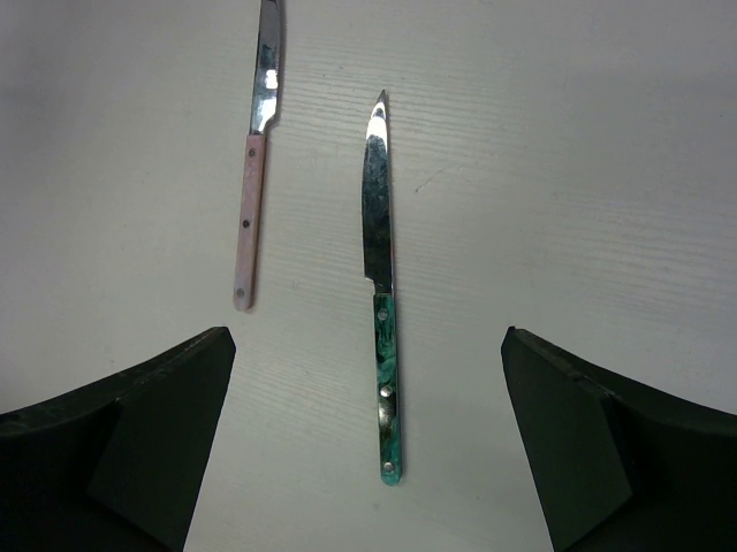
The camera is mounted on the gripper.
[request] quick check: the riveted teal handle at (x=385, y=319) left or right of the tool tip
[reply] Right
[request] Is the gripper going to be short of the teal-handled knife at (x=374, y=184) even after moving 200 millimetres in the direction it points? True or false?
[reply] False
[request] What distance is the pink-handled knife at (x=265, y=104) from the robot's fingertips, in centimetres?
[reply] About 20.4 centimetres
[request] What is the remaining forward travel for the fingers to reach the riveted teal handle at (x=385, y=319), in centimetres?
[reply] About 7.3 centimetres
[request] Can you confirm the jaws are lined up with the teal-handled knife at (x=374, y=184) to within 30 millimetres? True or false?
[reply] False
